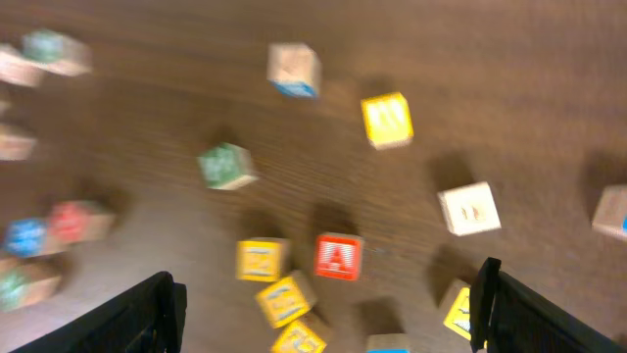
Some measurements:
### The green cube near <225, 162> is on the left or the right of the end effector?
Left, as far as I can tell.

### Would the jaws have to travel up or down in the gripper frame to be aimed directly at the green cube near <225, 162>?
You'd move down.

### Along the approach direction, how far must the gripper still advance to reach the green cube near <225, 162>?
18.4 centimeters or so.

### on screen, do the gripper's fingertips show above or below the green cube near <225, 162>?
In the photo, the gripper's fingertips are below the green cube near <225, 162>.

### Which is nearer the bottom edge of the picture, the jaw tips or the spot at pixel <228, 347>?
The spot at pixel <228, 347> is nearer the bottom of the picture than the jaw tips.

